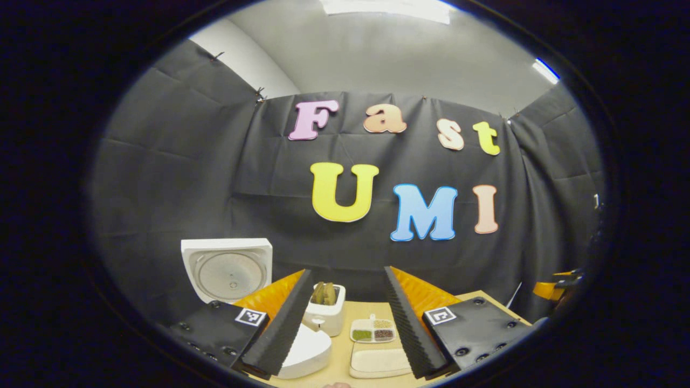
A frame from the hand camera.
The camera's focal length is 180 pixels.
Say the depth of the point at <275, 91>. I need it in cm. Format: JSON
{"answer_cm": 178.9}
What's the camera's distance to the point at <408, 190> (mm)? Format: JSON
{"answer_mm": 822}
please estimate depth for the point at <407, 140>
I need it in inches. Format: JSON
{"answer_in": 34.1}
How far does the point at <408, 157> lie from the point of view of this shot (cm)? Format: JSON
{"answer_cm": 85.1}
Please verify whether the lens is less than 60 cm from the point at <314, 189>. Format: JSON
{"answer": false}
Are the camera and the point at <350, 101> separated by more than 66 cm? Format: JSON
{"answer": true}
